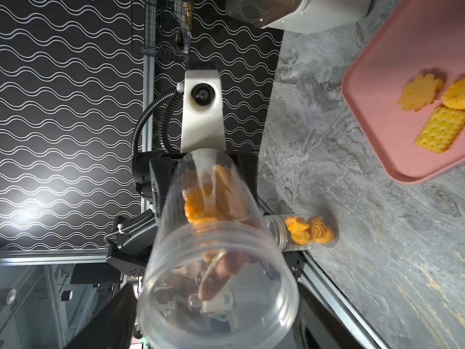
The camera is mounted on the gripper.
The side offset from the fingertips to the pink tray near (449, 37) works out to 27.7 cm right.
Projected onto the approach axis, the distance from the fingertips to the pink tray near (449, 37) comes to 22.6 cm.
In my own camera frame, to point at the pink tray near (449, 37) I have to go up.
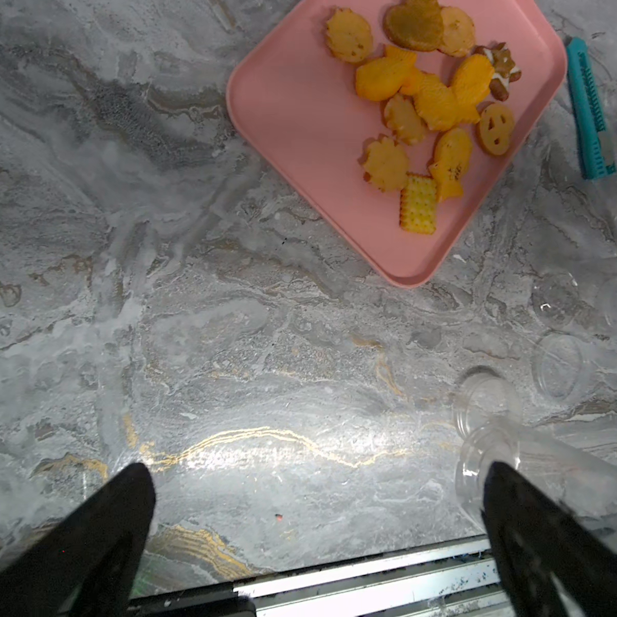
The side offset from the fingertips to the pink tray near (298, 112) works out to 1.7 cm left.
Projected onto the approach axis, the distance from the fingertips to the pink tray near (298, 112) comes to 25.1 cm.
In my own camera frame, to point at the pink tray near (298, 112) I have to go up.
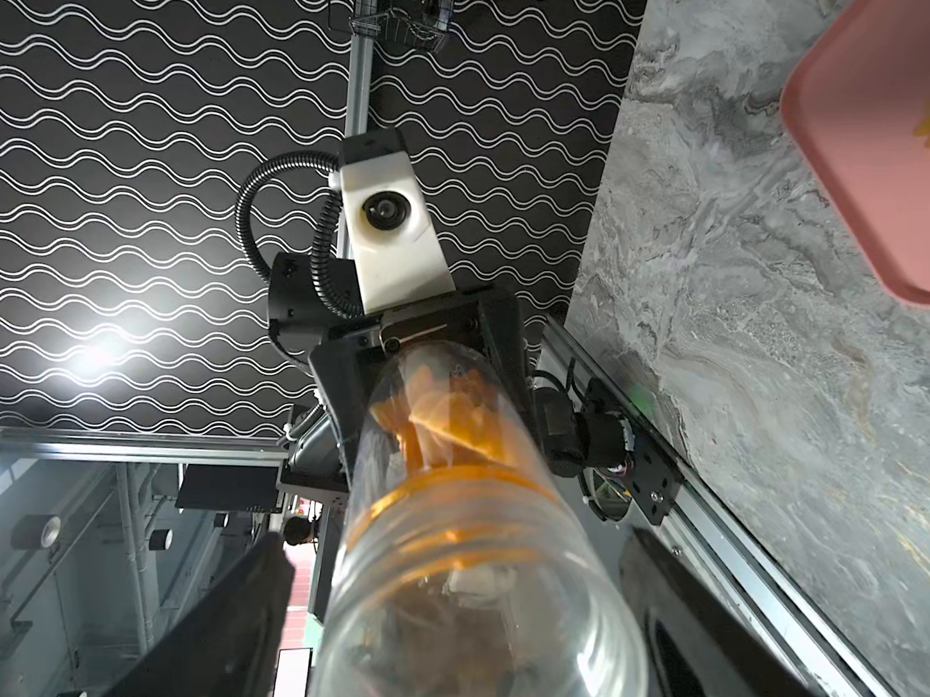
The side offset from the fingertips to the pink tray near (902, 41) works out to 30.0 cm right.
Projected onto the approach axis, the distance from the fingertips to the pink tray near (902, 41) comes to 27.8 cm.
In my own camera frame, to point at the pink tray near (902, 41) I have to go up.
